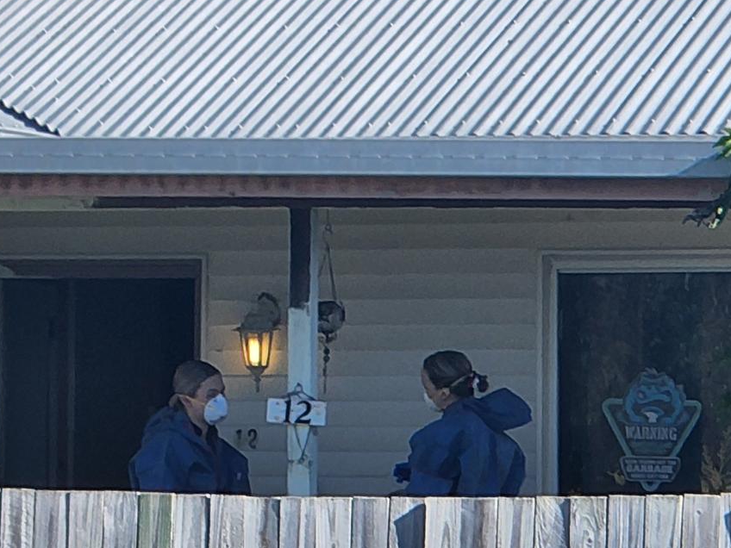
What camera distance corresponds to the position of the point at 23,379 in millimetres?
21725

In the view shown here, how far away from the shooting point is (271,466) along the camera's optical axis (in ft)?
65.3

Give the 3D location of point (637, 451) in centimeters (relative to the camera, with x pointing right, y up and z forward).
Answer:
(130, -85, 1963)

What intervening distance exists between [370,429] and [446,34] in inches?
75.9

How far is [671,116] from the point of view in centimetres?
1707

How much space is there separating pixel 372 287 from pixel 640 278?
1290 mm

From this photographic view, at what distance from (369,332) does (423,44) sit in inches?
56.7

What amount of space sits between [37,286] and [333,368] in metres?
2.52

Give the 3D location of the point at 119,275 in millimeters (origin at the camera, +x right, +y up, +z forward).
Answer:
(-1239, -6, 20641)

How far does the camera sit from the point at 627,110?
17.3 meters

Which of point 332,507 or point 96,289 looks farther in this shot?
point 96,289

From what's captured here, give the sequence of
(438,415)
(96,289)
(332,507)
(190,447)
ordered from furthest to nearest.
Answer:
(96,289), (438,415), (190,447), (332,507)

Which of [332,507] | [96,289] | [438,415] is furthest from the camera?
[96,289]

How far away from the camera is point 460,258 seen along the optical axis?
64.5ft

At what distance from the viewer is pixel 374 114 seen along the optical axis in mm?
17864

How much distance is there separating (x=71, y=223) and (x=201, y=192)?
14.1 feet

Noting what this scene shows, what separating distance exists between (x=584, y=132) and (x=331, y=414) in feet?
10.9

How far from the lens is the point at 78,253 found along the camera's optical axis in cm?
2059

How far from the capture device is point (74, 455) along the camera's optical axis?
23.2 metres

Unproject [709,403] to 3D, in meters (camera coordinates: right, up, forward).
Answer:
(1.63, -0.62, 19.48)

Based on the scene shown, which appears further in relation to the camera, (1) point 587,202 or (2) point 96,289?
(2) point 96,289

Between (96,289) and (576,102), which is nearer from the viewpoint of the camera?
(576,102)

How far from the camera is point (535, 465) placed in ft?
64.0
